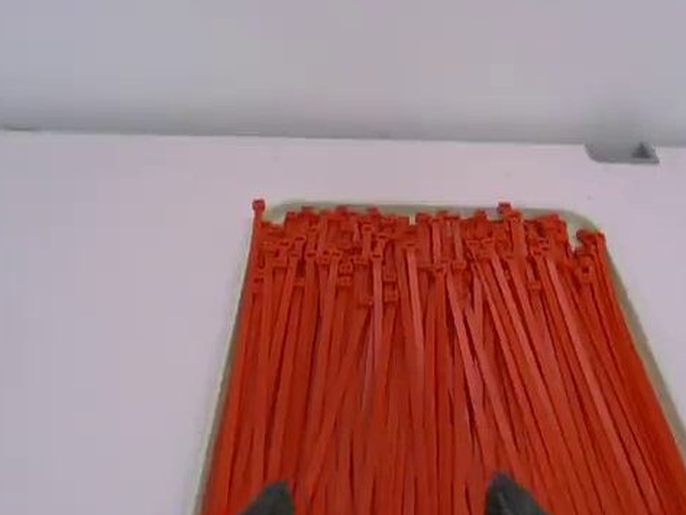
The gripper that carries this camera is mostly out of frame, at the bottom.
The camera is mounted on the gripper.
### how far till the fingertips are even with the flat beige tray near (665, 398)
Approx. 0.203 metres.

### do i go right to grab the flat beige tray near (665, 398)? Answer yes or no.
Yes.

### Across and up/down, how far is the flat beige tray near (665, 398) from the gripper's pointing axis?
Right by 0.164 metres; down by 0.126 metres.

